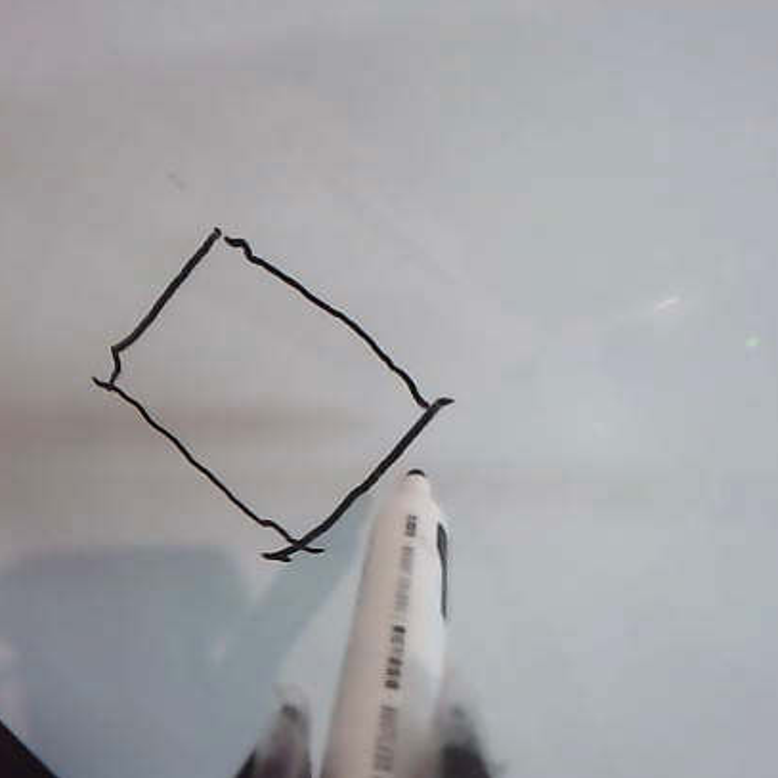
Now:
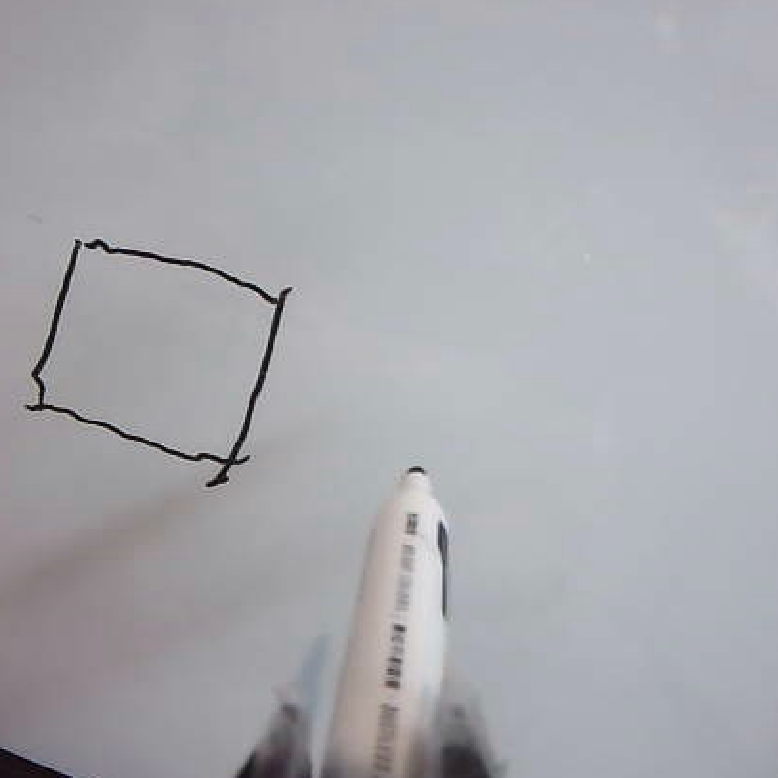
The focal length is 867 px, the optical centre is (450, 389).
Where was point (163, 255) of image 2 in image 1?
[310, 291]
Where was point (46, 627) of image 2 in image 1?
[42, 600]
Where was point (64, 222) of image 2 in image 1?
[209, 204]
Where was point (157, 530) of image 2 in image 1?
[191, 571]
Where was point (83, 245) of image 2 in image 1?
[222, 238]
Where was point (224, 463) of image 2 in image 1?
[291, 543]
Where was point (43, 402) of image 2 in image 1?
[113, 382]
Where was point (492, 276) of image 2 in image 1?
[717, 505]
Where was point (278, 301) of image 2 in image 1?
[430, 406]
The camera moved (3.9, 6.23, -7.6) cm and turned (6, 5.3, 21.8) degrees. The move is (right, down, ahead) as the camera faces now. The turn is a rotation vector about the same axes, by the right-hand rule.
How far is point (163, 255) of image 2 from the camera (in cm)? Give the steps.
Match in image 1: (310, 291)
Lens distortion: small
Corrected for the turn = (310, 291) rotated by (-6, -5.3, -21.8) degrees = (219, 454)
Disparity in y = 454 - 255 = 199 px
Pixels from centre = 454 - 389 = 65 px
Depth = (focal length * move down - pixels from centre * move ahead) / disparity = (867 * 6.23 - 65 * (-7.6)) / 199 = (5401.41 - (-494)) / 199 = 5895.41 / 199 = 29.6 cm
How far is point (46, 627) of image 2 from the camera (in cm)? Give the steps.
Match in image 1: (42, 600)
Lens distortion: small
Corrected for the turn = (42, 600) rotated by (-6, -5.3, -21.8) degrees = (59, 876)
Disparity in y = 876 - 627 = 249 px
Pixels from centre = 876 - 389 = 487 px
Depth = (focal length * move down - pixels from centre * move ahead) / disparity = (867 * 6.23 - 487 * (-7.6)) / 249 = (5401.41 - (-3701.2)) / 249 = 9102.61 / 249 = 36.6 cm
